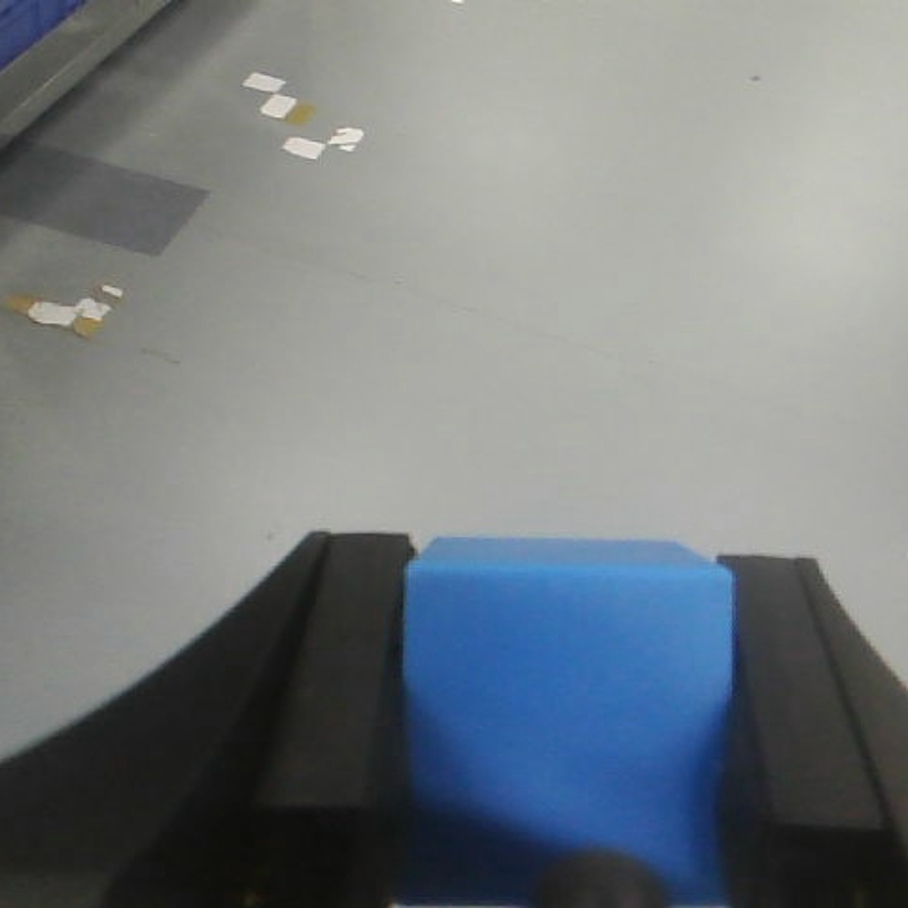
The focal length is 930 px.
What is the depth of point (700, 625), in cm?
9.1
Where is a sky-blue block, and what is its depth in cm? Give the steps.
Location: (568, 666)
Edges: (567, 851), (569, 542)
Span in pixels = √((569 - 567)² + (851 - 542)²) = 309 px
True span ≈ 3.0 cm
Depth = focal length × true span / span in pixels = 930 × 3.0 / 309 = 9.0 cm
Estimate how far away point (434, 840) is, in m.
0.092
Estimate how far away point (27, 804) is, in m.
0.063
